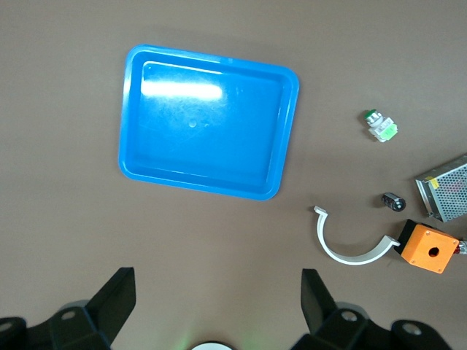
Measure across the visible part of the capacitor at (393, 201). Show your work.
Real span ≈ 4.7 cm
Edge pixels: (382, 196), (404, 207)
Apparent span = √((404 - 382)² + (207 - 196)²) = 25 px
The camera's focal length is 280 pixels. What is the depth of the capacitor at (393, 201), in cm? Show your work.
Depth = focal length × real span / apparent span = 280 × 4.7 / 25 = 52.6 cm
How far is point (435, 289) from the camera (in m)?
0.648
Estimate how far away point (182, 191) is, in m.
0.614
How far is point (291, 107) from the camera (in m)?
0.548
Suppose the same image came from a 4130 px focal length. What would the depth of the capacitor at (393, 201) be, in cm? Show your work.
Depth = focal length × real span / apparent span = 4130 × 4.7 / 25 = 776.4 cm
